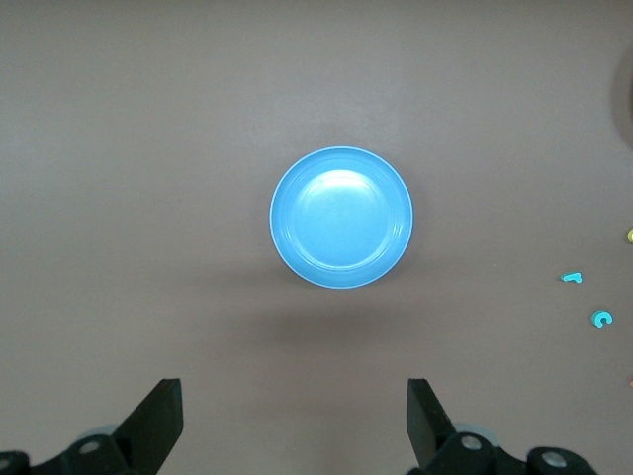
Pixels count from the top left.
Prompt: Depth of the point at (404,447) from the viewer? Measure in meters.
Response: 0.599 m

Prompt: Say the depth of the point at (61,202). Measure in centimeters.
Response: 55.7 cm

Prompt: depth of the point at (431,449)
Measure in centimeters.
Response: 11.6 cm

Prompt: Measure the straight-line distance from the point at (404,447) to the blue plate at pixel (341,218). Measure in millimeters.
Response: 375 mm

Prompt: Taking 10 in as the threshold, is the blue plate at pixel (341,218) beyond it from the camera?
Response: Yep

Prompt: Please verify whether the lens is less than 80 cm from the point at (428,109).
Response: Yep

